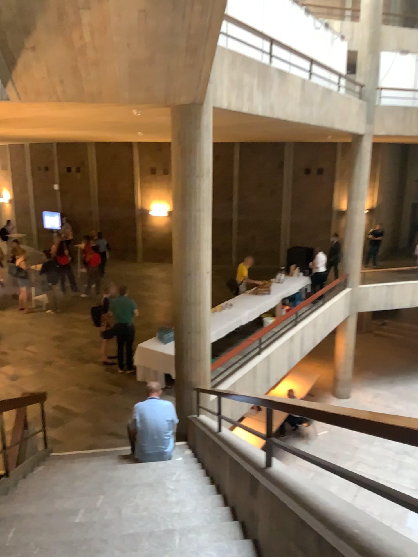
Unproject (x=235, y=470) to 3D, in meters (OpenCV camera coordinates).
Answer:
(0.19, 1.39, 3.28)

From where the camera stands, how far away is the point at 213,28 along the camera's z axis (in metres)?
4.50

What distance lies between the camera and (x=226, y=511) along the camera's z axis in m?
3.36

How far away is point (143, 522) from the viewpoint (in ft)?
10.5

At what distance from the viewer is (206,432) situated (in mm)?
4477

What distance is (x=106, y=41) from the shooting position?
176 inches

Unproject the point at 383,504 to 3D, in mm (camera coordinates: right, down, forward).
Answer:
(665, 884, 1775)

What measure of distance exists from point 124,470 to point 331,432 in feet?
10.0

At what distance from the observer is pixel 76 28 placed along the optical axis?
14.2 ft

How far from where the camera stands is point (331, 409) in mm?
1733

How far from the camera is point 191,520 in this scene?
10.5 feet

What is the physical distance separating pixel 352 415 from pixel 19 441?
4.26m

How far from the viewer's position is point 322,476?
7.58 feet

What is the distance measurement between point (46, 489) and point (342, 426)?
11.5 feet

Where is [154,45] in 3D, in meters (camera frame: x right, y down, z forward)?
(-0.52, -2.20, 4.53)
